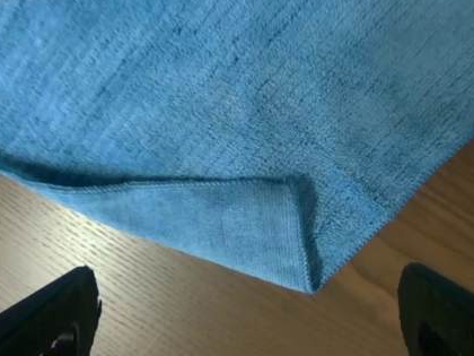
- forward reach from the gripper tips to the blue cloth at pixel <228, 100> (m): 0.147
